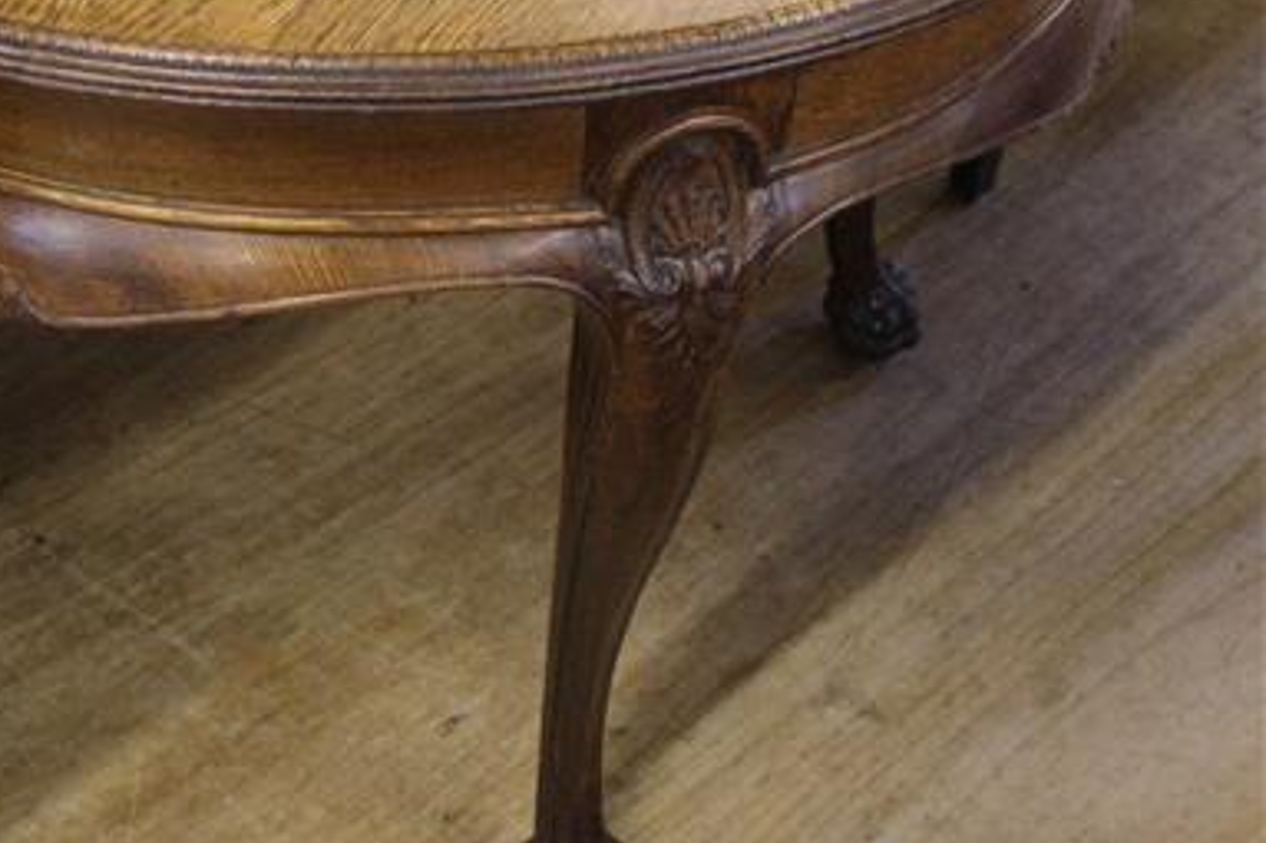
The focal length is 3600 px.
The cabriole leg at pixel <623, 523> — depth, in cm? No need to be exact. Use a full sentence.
The camera is separated from the cabriole leg at pixel <623, 523> by 225 cm.
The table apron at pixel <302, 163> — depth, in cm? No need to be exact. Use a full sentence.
The camera is separated from the table apron at pixel <302, 163> by 205 cm.
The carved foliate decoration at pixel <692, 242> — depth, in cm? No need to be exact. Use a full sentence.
The camera is separated from the carved foliate decoration at pixel <692, 242> by 208 cm.
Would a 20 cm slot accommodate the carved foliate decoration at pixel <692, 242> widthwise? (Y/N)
Y
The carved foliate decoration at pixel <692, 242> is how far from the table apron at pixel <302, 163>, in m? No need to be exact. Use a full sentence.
Measured in 3D, the distance from the table apron at pixel <302, 163> to the carved foliate decoration at pixel <692, 242> is 0.23 m.
